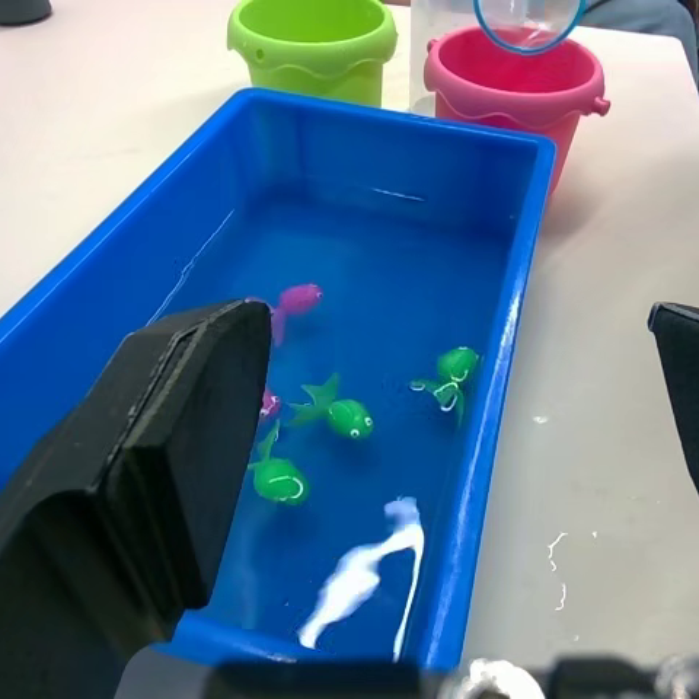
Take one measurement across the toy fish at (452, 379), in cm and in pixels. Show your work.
Physical size ≈ 3.2 cm
Endpoints: (436, 401), (474, 351)
Apparent size = sqrt((474 - 436)^2 + (401 - 351)^2) = 63 px
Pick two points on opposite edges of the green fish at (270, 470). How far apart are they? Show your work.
Physical size ≈ 1.5 cm
Endpoints: (253, 478), (289, 462)
Apparent size = sqrt((289 - 253)^2 + (478 - 462)^2) = 39 px
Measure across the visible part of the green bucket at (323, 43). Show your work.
Physical size ≈ 11.3 cm
Endpoints: (227, 28), (391, 55)
Apparent size = sqrt((391 - 227)^2 + (55 - 28)^2) = 166 px
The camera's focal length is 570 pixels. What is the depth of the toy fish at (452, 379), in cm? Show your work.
Depth = focal length * physical size / apparent size = 570 * 3.2 / 63 = 29.0 cm
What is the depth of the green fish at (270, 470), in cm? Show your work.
Depth = focal length * physical size / apparent size = 570 * 1.5 / 39 = 21.9 cm
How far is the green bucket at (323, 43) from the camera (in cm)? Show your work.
Depth = focal length * physical size / apparent size = 570 * 11.3 / 166 = 38.8 cm
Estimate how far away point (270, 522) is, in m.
0.230
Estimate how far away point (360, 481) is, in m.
0.243
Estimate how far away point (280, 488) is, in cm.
22.3
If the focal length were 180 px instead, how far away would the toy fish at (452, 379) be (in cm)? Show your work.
Depth = focal length * physical size / apparent size = 180 * 3.2 / 63 = 9.1 cm
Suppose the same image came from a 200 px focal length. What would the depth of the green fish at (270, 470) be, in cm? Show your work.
Depth = focal length * physical size / apparent size = 200 * 1.5 / 39 = 7.7 cm
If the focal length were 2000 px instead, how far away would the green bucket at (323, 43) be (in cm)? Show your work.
Depth = focal length * physical size / apparent size = 2000 * 11.3 / 166 = 136.1 cm
